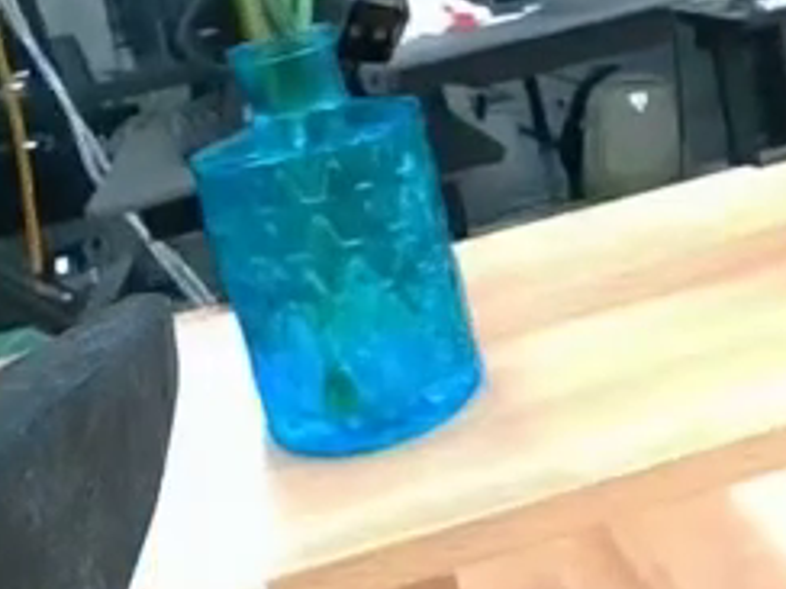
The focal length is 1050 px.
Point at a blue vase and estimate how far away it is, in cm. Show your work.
Position in the image: (320, 185)
Edges: (282, 39), (380, 450)
Span in pixels = √((380 − 282)² + (450 − 39)²) = 423 px
True span ≈ 10.9 cm
Depth = focal length × true span ÷ span in pixels = 1050 × 10.9 ÷ 423 = 27.1 cm
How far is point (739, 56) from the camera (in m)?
2.675
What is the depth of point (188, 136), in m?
1.528
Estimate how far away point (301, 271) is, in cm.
26.4
